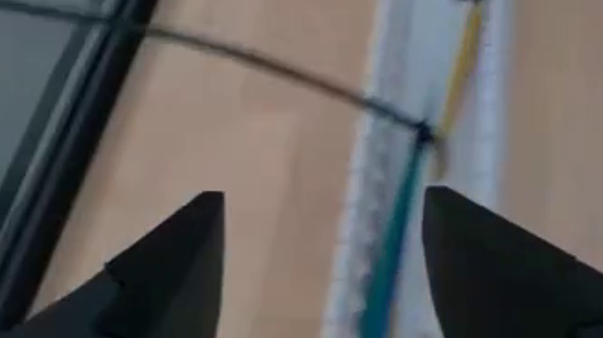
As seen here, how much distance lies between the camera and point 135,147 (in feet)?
1.109

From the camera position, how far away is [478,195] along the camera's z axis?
25.6 cm

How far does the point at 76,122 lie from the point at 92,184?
0.131 ft

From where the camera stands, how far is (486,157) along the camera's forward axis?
0.860 ft

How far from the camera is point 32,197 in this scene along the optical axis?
0.328 m

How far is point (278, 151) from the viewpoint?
0.303 meters

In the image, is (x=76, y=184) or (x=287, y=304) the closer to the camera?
(x=287, y=304)

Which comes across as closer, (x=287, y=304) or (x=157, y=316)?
(x=157, y=316)

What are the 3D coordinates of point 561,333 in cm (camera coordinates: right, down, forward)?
(2.6, 1.7, 6.4)

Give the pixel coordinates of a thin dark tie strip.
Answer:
[254,59]

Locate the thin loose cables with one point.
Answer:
[396, 261]

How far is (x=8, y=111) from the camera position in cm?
156.5

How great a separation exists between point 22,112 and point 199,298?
1.650 metres

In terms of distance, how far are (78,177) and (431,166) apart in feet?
0.651

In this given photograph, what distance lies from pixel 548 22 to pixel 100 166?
0.250 m

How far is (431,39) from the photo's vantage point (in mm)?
301

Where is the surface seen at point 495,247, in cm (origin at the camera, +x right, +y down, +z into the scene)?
(2.6, 1.0, 8.2)

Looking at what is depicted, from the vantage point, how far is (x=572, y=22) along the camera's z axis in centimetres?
27.8

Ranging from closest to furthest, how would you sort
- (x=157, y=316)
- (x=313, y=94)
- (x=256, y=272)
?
(x=157, y=316)
(x=256, y=272)
(x=313, y=94)
